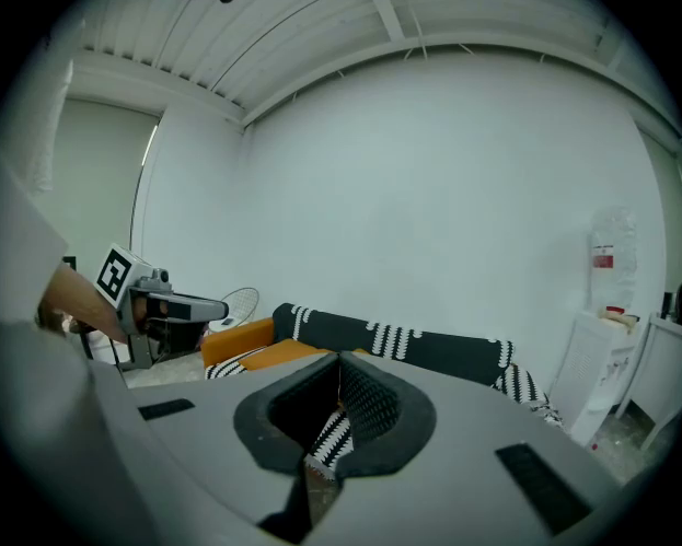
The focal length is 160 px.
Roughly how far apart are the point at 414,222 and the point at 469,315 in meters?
0.57

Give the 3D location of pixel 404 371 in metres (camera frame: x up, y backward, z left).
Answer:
(-0.051, -0.075, -0.032)

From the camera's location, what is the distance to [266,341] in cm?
116.6

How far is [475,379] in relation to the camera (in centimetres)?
60.2

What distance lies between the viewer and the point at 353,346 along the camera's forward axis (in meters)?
0.94

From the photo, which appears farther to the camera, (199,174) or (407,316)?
(199,174)

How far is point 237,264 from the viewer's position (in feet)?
5.53

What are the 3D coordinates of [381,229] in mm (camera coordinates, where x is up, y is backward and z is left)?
(257, -935, -237)

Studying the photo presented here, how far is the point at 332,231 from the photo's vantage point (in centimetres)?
109.6

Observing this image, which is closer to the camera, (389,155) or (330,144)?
(389,155)

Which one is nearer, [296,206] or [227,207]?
[296,206]

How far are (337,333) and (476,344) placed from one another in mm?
785

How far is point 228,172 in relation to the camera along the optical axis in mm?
1544

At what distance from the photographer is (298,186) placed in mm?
1240

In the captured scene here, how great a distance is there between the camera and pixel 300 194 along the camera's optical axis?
1229mm

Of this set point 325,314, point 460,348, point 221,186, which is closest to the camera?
point 460,348

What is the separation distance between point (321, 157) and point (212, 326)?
1.64m

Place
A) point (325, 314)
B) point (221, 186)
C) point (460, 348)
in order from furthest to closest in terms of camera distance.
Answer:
point (221, 186)
point (325, 314)
point (460, 348)

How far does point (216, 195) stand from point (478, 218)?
2300mm

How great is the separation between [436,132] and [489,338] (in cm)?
120.0

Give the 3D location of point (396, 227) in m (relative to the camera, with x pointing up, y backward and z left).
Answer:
(0.261, -0.893, -0.317)

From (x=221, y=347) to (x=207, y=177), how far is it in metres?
1.72

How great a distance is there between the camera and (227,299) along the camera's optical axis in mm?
1518
